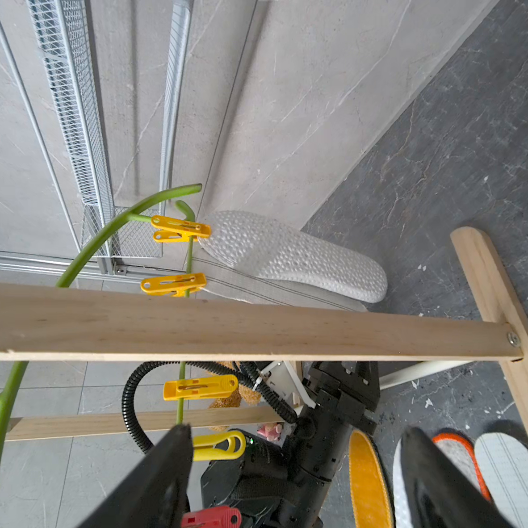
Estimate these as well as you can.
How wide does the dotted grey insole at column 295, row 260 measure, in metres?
0.051 meters
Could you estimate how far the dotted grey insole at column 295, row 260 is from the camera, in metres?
0.307 meters
